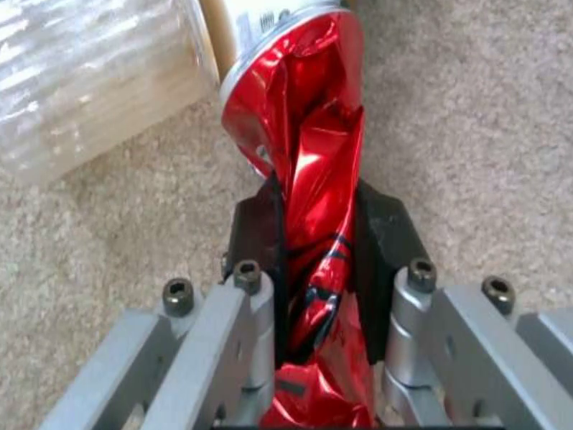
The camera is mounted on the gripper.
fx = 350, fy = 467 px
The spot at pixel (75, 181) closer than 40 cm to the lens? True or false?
true

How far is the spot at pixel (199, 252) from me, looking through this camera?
About 14.6 cm.

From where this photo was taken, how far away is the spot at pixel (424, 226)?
I'd say 14.9 cm.

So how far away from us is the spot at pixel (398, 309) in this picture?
Roughly 8.6 cm.

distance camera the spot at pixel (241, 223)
About 10.2 cm.

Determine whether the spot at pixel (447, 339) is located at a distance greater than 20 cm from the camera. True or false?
false

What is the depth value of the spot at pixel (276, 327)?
Looks like 9.2 cm.

